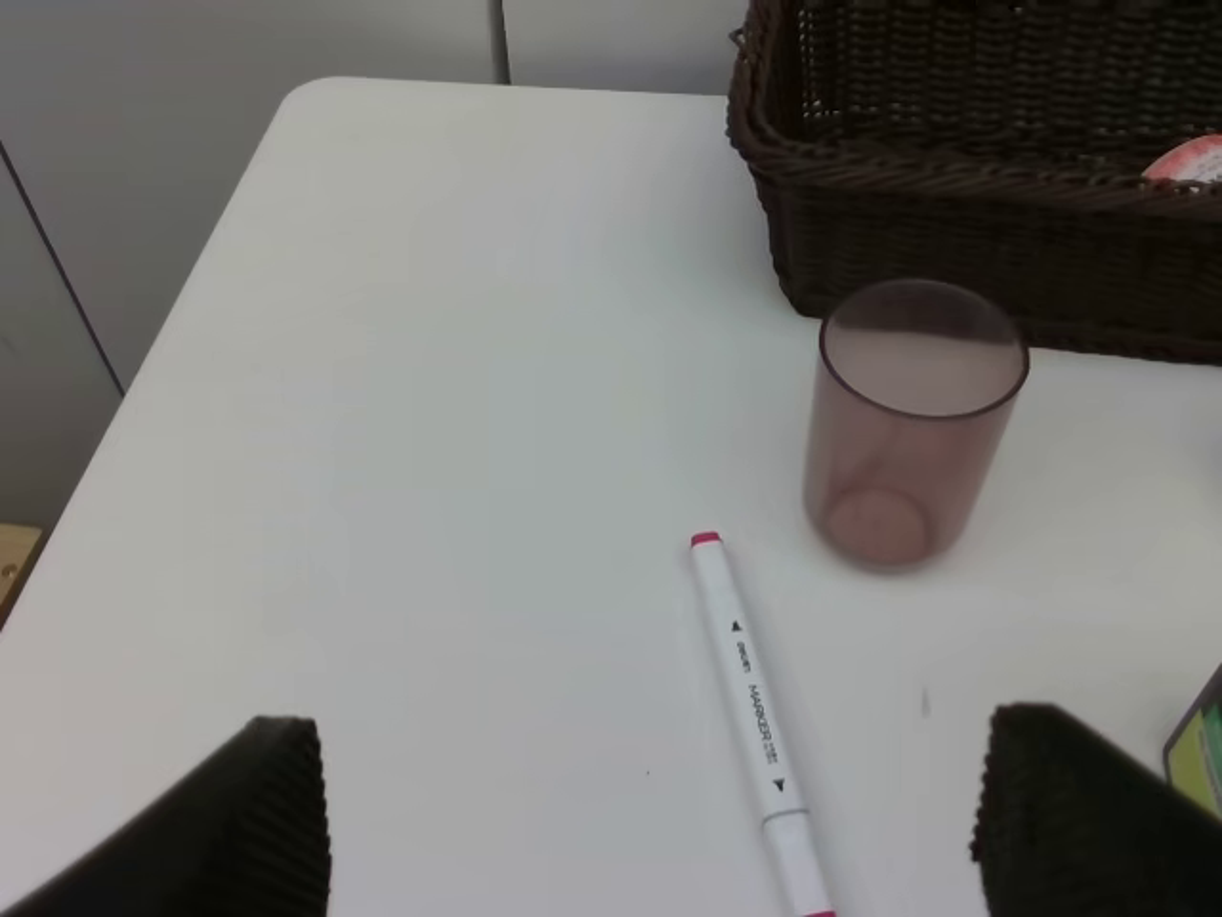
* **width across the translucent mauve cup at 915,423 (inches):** 2.3
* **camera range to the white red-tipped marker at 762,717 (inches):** 14.1
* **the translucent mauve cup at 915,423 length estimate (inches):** 3.9
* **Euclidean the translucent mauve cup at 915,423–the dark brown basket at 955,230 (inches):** 4.8
